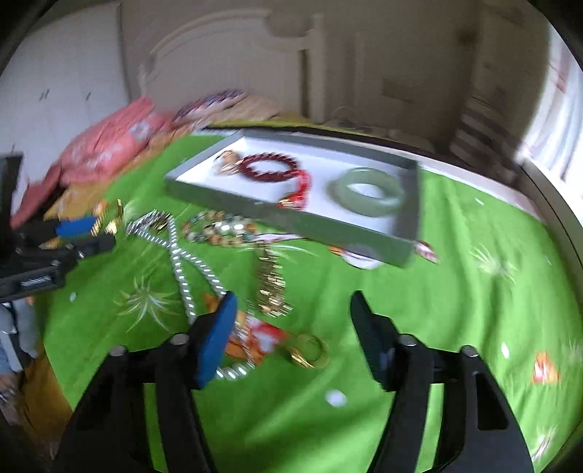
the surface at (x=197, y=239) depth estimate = 0.203 m
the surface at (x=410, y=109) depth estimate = 0.790 m
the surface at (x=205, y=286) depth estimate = 0.171 m
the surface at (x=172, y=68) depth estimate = 1.054 m
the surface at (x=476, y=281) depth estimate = 0.158 m
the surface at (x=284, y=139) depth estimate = 0.332 m
